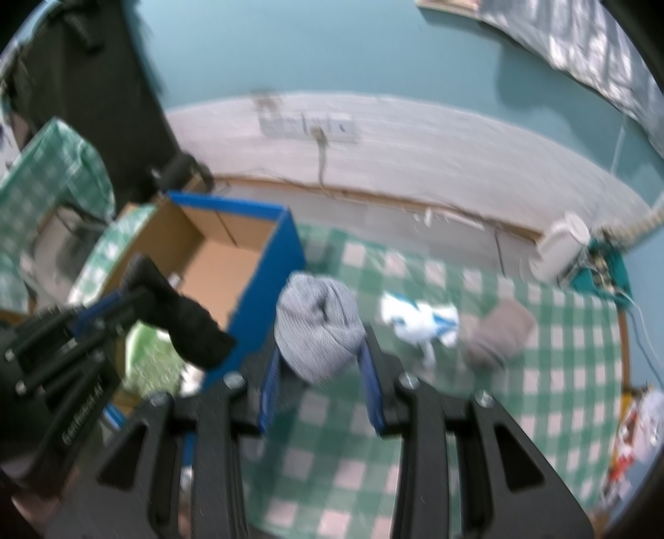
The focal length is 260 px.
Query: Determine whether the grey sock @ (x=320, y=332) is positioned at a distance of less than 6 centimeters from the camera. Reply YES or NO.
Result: NO
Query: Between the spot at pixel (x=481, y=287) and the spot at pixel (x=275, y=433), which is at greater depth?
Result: Probably the spot at pixel (x=481, y=287).
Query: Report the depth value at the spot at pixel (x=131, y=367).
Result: The depth is 27.5 centimeters.
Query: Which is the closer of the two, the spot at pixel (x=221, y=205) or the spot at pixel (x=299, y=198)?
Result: That would be the spot at pixel (x=221, y=205).
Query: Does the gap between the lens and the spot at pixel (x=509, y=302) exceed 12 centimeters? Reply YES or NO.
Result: YES
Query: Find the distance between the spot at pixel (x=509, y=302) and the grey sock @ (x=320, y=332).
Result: About 29.2 centimeters apart.
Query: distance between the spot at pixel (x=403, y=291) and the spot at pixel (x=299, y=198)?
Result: About 75.8 centimeters, straight-line.
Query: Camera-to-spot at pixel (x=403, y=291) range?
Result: Somewhere near 32.8 centimeters.
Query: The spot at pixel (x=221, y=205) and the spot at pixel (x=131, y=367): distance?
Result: ~26.9 centimeters
